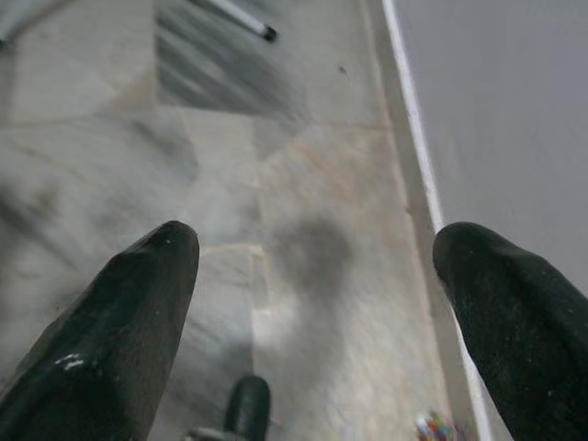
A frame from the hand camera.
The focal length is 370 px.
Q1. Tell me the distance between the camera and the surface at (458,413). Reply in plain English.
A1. That's 61.1 centimeters.

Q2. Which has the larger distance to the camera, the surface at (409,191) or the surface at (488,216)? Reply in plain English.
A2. The surface at (409,191), it's more distant.

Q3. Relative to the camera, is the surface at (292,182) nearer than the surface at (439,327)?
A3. nope

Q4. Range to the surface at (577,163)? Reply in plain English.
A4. Estimated at 36.5 centimeters.

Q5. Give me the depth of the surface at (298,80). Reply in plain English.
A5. I'd estimate 83.9 centimeters.

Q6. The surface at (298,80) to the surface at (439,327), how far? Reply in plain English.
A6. Estimated: 59.5 centimeters.

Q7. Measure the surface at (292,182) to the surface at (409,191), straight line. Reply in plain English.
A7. My estimate is 23.8 centimeters.

